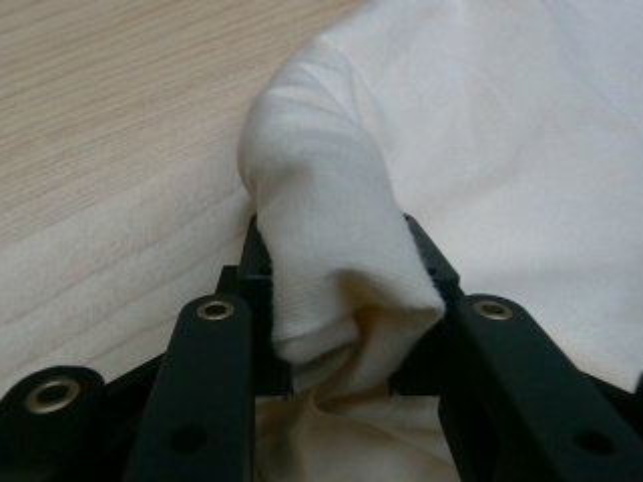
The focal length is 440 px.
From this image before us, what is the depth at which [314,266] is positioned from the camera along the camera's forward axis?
0.234 ft

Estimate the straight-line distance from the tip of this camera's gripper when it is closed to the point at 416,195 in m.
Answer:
0.032

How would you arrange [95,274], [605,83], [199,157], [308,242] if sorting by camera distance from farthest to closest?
[605,83] > [199,157] > [95,274] > [308,242]

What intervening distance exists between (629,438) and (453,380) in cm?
2.7

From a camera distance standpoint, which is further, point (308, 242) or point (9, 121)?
point (9, 121)

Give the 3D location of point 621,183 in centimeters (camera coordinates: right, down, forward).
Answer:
(9.9, -1.9, 14.9)

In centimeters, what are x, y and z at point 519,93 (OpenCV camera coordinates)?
(7.0, -5.3, 16.0)

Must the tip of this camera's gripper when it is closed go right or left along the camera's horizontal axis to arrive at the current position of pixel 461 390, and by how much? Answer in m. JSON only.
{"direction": "right", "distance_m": 0.020}

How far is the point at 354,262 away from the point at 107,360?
72 mm

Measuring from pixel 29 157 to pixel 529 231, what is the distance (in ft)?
0.472

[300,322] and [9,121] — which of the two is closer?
[300,322]

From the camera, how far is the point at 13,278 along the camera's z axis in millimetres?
107

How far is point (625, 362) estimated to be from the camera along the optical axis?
0.110 metres

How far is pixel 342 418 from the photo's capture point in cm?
8.4

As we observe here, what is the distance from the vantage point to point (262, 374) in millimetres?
78

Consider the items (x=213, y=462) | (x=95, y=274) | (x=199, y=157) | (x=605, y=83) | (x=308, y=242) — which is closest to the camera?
(x=213, y=462)

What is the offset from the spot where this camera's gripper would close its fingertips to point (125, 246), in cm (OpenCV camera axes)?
(-5.6, -0.6, 0.2)

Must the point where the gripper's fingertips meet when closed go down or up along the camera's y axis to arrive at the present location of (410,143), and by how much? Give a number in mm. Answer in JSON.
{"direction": "up", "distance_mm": 36}

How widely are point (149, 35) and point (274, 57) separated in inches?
1.72

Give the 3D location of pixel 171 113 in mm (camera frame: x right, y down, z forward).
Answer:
(-48, -41, 136)

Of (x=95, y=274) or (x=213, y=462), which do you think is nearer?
(x=213, y=462)

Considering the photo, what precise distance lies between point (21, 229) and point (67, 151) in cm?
2.7

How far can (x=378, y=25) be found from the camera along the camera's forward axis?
0.506 feet

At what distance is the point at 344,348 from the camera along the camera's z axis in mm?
80

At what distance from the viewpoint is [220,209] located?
126mm

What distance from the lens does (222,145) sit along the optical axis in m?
0.135
